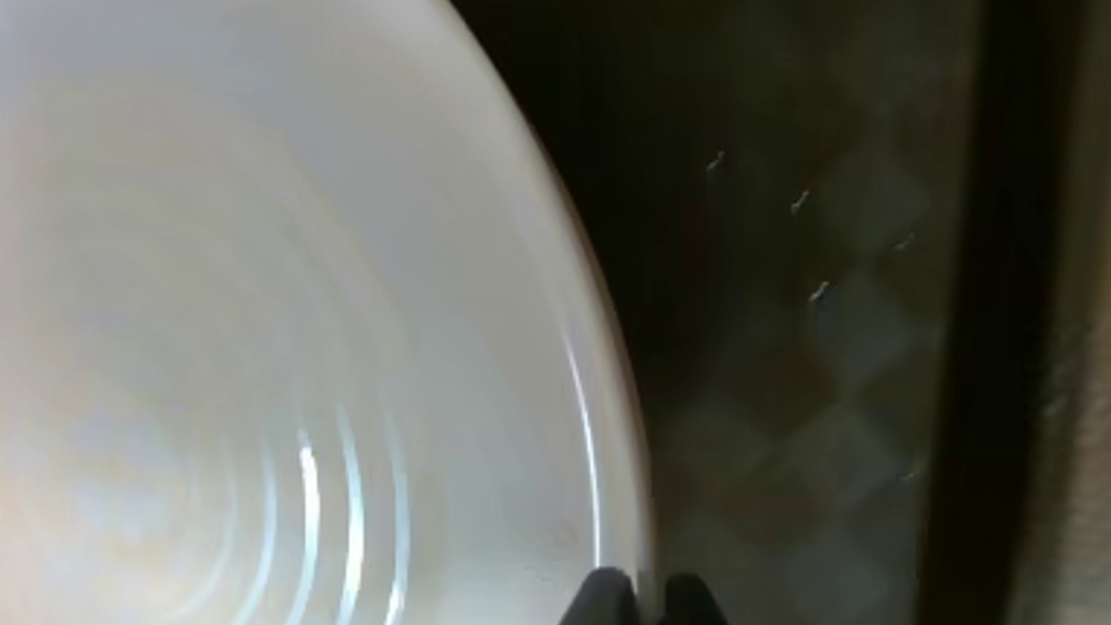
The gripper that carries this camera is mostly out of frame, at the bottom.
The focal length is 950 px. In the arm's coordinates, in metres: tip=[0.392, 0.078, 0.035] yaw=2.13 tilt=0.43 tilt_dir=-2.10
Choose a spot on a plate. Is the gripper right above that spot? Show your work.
Plate: at (158, 335)
Where the gripper would land: (705, 500)
Error right in the picture ≈ -0.081 m
Error up in the picture ≈ 0.023 m
Picture right, in the arm's axes = (cos(yaw), sin(yaw)) = (cos(2.13), sin(2.13)) = (-0.531, 0.848)
Picture up, in the arm's axes = (-sin(yaw), cos(yaw)) = (-0.848, -0.531)
Move = error right × picture right + error up × picture up = -0.081 × (-0.531, 0.848) + 0.023 × (-0.848, -0.531) = (0.024, -0.081) m
New position = tip + move = (0.392, 0.078) + (0.024, -0.081) = (0.416, -0.003) m
Distance to move = √(0.024² + (-0.081)²) = 0.084 m
Lined up (within 0.02 m)? 0.084 ≥ 0.02, so no
